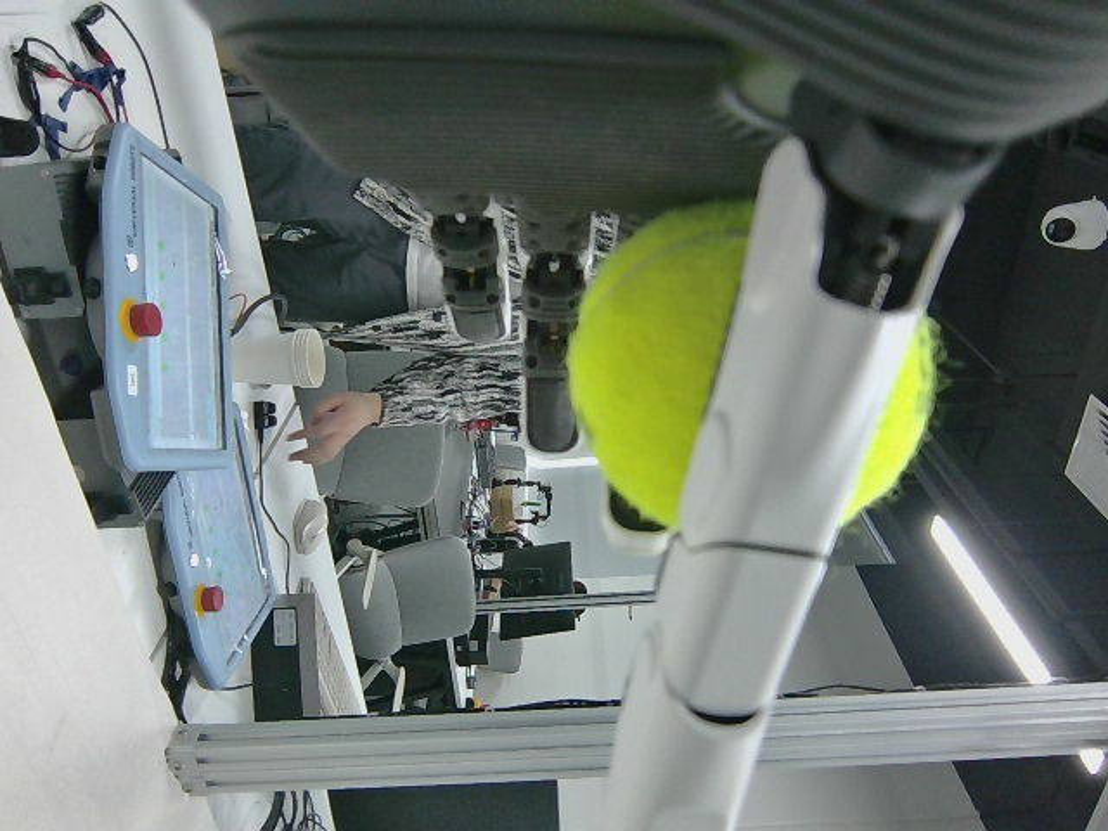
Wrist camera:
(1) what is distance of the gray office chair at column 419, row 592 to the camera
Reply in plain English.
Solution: About 256.4 cm from the camera.
